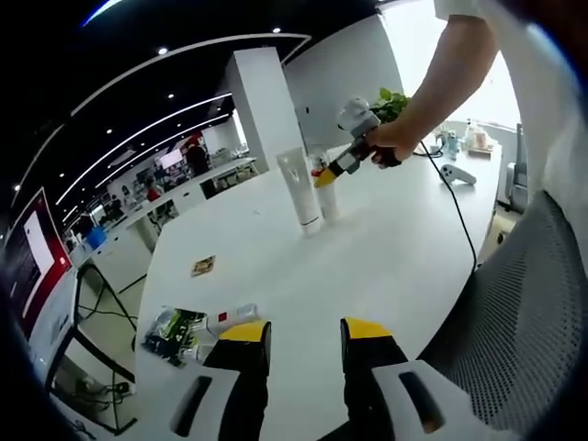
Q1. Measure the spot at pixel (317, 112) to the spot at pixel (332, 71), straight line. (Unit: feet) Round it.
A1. 3

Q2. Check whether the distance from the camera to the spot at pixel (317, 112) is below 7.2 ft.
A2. No.

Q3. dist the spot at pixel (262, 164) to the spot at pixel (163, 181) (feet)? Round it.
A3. 10

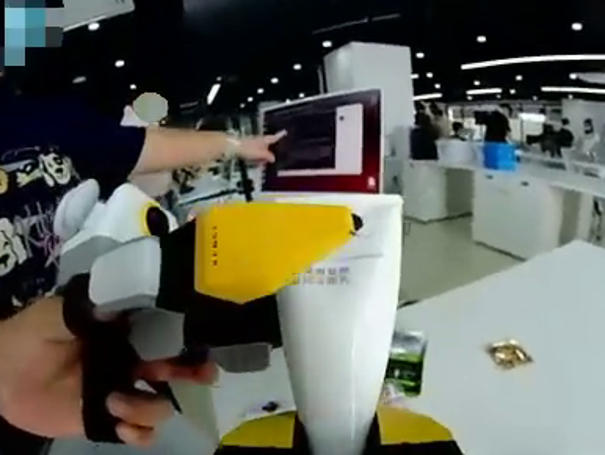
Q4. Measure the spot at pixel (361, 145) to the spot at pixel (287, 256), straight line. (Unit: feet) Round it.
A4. 2

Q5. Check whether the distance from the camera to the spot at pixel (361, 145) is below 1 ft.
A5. No.

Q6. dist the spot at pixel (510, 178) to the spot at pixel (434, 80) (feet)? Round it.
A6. 11

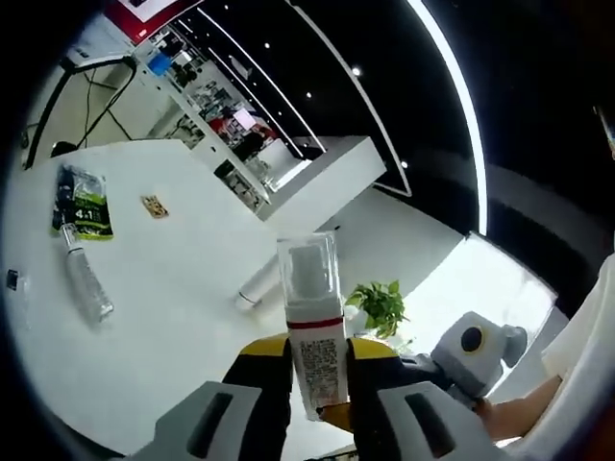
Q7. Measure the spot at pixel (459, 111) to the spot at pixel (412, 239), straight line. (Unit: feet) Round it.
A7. 7

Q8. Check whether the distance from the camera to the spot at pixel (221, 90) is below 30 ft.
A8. Yes.

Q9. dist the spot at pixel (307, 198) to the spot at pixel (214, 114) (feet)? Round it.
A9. 12

